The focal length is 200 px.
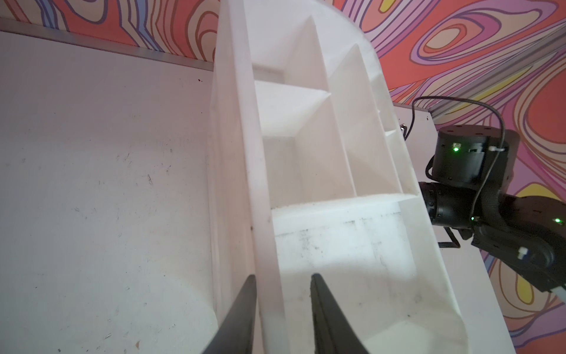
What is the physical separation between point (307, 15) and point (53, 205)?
36.3 centimetres

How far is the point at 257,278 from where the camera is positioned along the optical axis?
8.4 centimetres

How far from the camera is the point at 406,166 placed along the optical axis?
0.190 meters

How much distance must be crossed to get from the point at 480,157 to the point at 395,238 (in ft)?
0.476

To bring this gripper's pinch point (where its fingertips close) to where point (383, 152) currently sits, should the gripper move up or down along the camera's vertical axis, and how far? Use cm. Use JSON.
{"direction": "up", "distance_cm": 7.0}

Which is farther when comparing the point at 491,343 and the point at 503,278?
the point at 503,278

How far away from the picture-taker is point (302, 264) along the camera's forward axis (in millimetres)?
171

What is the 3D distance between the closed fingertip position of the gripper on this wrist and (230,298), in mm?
78

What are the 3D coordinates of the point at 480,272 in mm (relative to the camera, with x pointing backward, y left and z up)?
(-537, -534, -251)

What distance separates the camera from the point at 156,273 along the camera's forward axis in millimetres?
270

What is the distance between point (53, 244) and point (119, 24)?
0.329 meters

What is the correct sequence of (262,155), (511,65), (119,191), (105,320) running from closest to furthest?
(262,155) < (105,320) < (119,191) < (511,65)

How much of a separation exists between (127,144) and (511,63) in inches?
36.49

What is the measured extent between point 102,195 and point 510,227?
1.672 feet

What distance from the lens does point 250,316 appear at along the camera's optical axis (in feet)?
0.231

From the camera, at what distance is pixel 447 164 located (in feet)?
0.834

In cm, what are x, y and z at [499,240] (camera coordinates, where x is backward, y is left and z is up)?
(-22.5, -24.6, -7.1)

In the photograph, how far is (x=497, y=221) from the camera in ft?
0.757

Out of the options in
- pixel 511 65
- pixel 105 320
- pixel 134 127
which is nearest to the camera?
pixel 105 320

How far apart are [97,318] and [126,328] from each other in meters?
0.033

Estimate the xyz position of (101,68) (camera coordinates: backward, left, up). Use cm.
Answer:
(-31.7, 29.3, 15.8)

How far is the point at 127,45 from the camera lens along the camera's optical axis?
1.175 ft

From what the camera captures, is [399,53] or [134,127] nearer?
[134,127]

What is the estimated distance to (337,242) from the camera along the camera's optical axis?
0.608ft

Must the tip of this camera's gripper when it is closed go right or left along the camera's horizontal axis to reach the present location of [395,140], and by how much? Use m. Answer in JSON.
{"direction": "right", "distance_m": 0.108}

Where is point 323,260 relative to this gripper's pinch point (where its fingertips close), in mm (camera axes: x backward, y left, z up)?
(-82, -35, -22)

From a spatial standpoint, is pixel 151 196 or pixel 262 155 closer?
pixel 262 155
